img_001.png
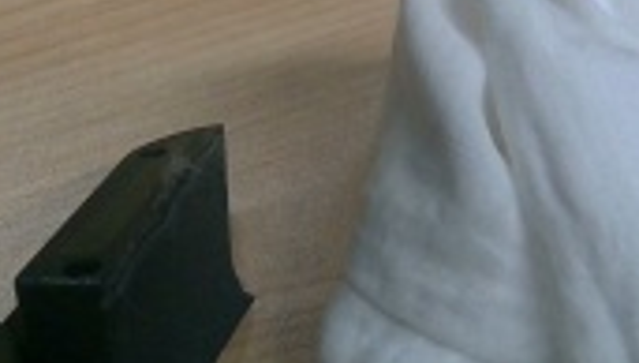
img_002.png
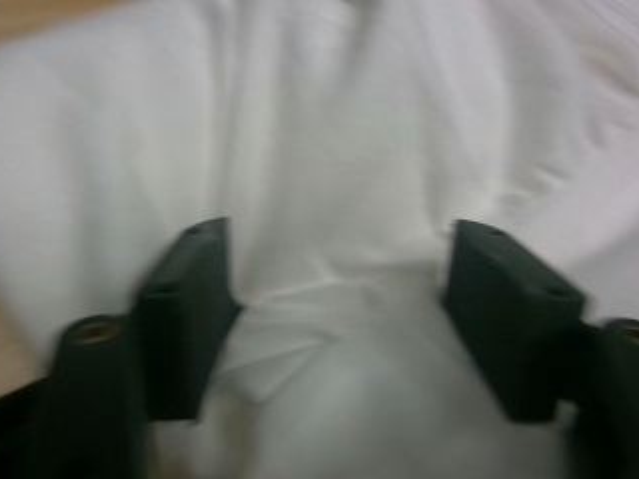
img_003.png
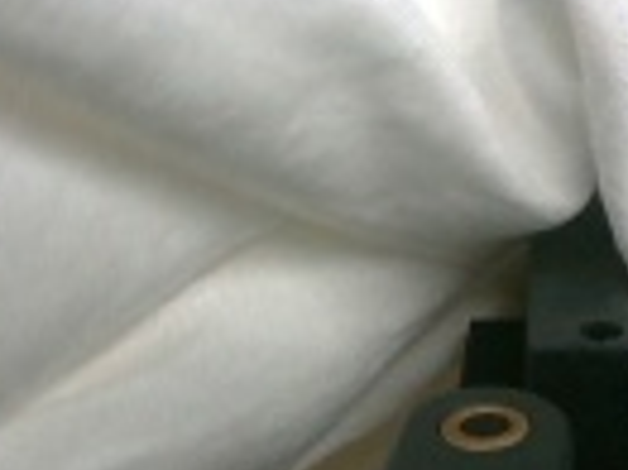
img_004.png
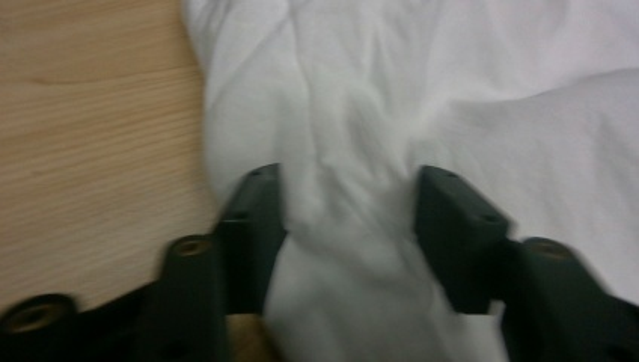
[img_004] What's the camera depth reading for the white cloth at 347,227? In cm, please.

9.6

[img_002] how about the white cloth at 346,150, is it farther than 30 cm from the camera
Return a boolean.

false

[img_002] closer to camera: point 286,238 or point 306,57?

point 286,238

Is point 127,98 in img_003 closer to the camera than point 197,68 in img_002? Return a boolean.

true

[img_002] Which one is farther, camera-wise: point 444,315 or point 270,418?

point 444,315

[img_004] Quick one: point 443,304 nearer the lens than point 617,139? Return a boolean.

true

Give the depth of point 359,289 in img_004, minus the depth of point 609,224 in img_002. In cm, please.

-7.7

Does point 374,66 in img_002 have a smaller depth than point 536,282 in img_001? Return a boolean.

false

